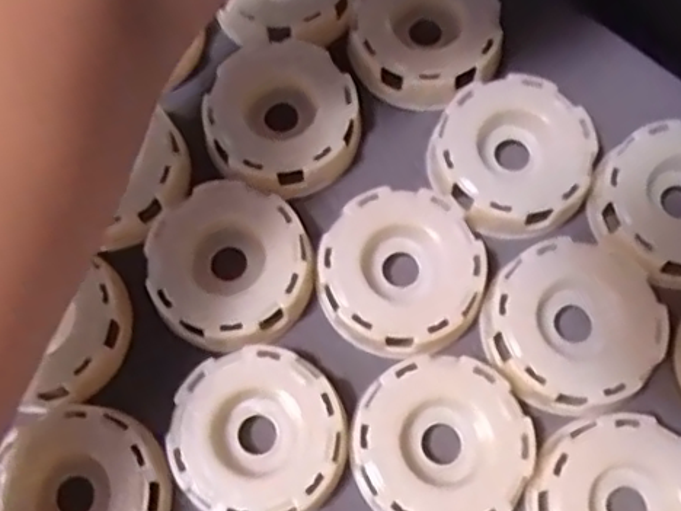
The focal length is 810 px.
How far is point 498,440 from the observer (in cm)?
29.9

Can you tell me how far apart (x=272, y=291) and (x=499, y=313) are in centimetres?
8.8

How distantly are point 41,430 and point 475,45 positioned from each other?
0.766 feet

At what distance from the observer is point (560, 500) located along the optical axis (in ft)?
0.957

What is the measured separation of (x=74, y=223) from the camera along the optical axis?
0.229 m

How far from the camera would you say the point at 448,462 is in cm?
31.0

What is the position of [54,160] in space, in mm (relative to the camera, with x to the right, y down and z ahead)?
(-79, -26, 222)

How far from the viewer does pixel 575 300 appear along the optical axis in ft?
1.068

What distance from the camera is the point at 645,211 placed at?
12.94 inches

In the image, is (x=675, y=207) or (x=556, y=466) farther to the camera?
(x=675, y=207)

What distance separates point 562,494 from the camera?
0.958 feet

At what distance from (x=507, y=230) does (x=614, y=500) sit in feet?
0.361

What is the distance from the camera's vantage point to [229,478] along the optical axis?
0.967ft

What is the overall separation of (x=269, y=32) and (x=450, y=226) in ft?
0.398

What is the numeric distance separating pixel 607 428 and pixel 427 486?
0.069 metres

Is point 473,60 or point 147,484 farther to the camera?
point 473,60

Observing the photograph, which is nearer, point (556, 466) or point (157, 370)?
point (556, 466)

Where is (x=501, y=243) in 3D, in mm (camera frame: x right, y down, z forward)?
(67, -5, 342)

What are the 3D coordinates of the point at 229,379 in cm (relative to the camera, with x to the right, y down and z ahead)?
(-4.2, 4.7, 30.4)

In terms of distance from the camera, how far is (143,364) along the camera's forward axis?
1.070ft

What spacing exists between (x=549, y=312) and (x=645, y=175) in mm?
69
